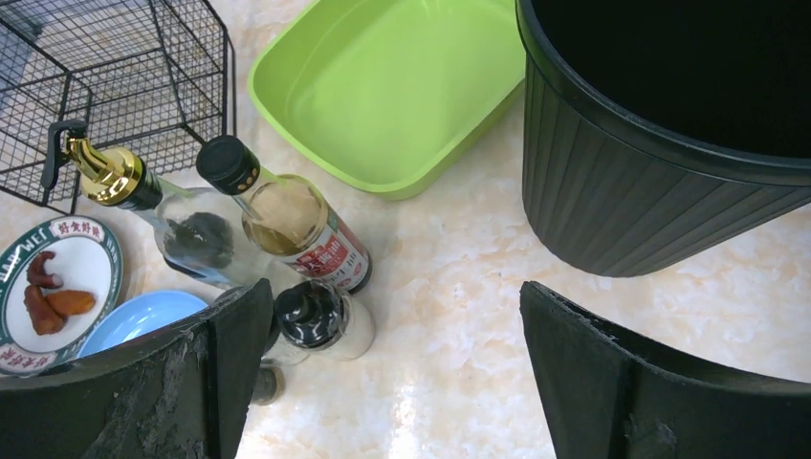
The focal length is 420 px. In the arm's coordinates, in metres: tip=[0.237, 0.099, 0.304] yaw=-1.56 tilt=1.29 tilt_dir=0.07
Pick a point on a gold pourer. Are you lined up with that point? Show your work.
Gold pourer: pixel (111, 167)
Going straight down, the gripper lands at: (452, 368)
Error right in the picture ~ -0.169 m
Error up in the picture ~ 0.085 m
Picture right, in the arm's axes = (cos(yaw), sin(yaw)) = (cos(-1.56), sin(-1.56)) = (0.011, -1.000)
Picture up, in the arm's axes = (-sin(yaw), cos(yaw)) = (1.000, 0.011)
Move = error right * picture right + error up * picture up = -0.169 * (0.011, -1.000) + 0.085 * (1.000, 0.011) = (0.083, 0.170) m
Target = tip + move = (0.237, 0.099) + (0.083, 0.170) = (0.320, 0.269) m
Distance to move = sqrt(0.083**2 + 0.170**2) = 0.189 m
Lined up (within 0.02 m)? 0.189 >= 0.02, so no
